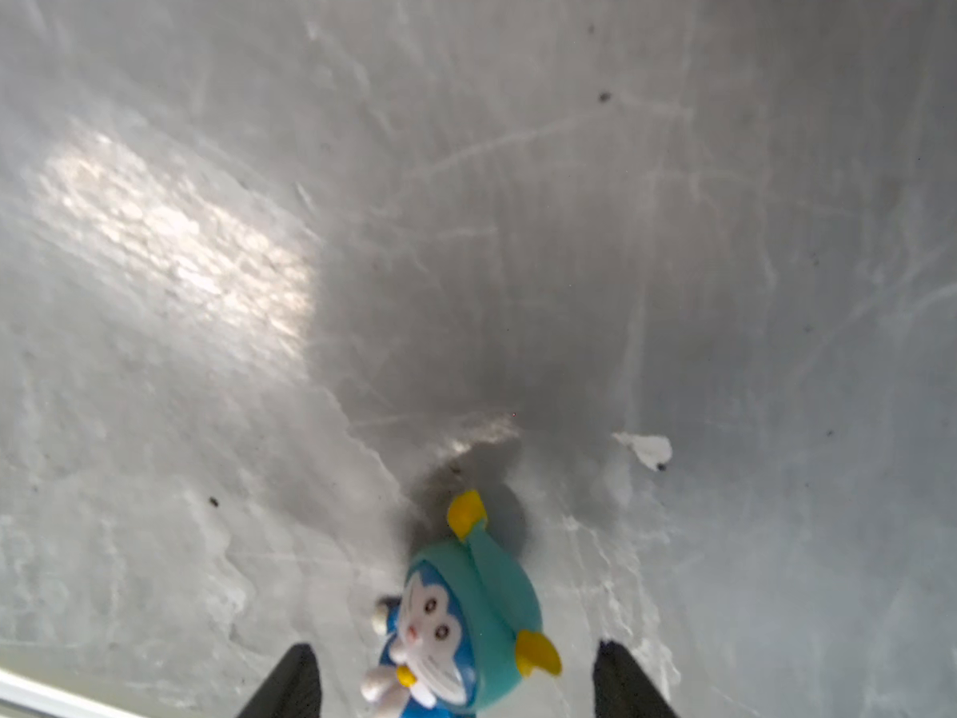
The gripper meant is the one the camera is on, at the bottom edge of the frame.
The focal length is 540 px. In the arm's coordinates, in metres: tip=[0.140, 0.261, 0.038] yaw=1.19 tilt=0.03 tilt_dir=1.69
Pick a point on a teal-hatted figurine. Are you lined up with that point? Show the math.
Teal-hatted figurine: at (466, 644)
Where the gripper would land: (460, 659)
Error right in the picture ≈ 0.001 m
Error up in the picture ≈ 0.001 m
Picture right, in the arm's axes = (cos(yaw), sin(yaw)) = (cos(1.19), sin(1.19)) = (0.372, 0.928)
Picture up, in the arm's axes = (-sin(yaw), cos(yaw)) = (-0.928, 0.372)
Move = error right * picture right + error up * picture up = 0.001 * (0.372, 0.928) + 0.001 * (-0.928, 0.372) = (-0.001, 0.001) m
Target = tip + move = (0.140, 0.261) + (-0.001, 0.001) = (0.139, 0.262) m
Length of the move = sqrt((-0.001)^2 + 0.001^2) = 0.001 m
Lined up (within 0.02 m)? 0.001 < 0.02, so yes
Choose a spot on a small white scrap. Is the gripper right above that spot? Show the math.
Small white scrap: at (652, 448)
Where the gripper would land: (460, 659)
Error right in the picture ≈ 0.039 m
Error up in the picture ≈ 0.025 m
Picture right, in the arm's axes = (cos(yaw), sin(yaw)) = (cos(1.19), sin(1.19)) = (0.372, 0.928)
Picture up, in the arm's axes = (-sin(yaw), cos(yaw)) = (-0.928, 0.372)
Move = error right * picture right + error up * picture up = 0.039 * (0.372, 0.928) + 0.025 * (-0.928, 0.372) = (-0.009, 0.045) m
Target = tip + move = (0.140, 0.261) + (-0.009, 0.045) = (0.131, 0.306) m
Length of the move = sqrt((-0.009)^2 + 0.045^2) = 0.046 m
Lined up (within 0.02 m)? 0.046 >= 0.02, so no
